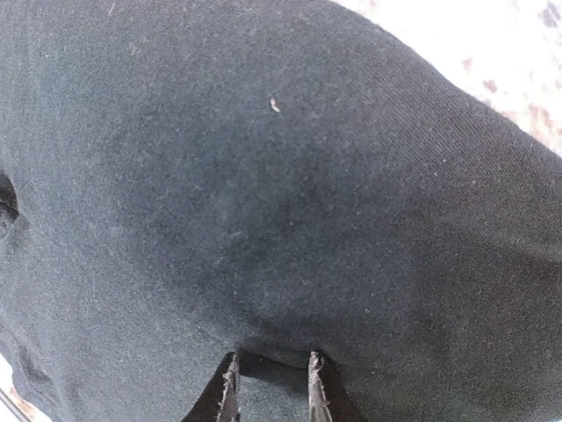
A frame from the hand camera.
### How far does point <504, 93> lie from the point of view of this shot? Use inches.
2.7 in.

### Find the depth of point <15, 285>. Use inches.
5.3 in.

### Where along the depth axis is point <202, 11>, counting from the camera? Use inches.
3.3 in.

